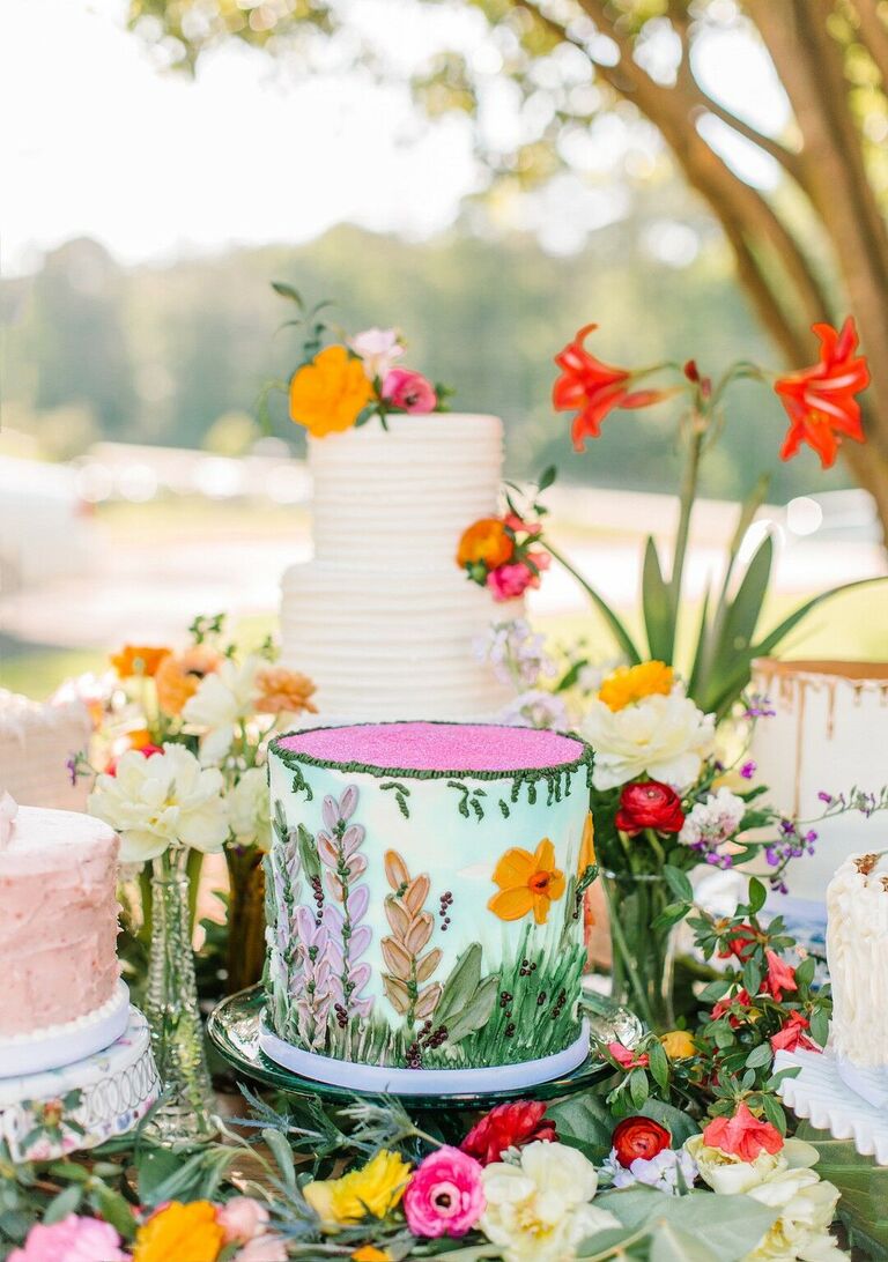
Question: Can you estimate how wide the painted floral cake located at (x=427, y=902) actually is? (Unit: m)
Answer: The painted floral cake located at (x=427, y=902): about 0.19 metres.

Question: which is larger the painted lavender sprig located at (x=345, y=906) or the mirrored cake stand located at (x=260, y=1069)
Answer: The bigger one is the mirrored cake stand.

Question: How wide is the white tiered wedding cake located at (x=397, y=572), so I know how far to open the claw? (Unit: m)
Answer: Something like 0.21 metres.

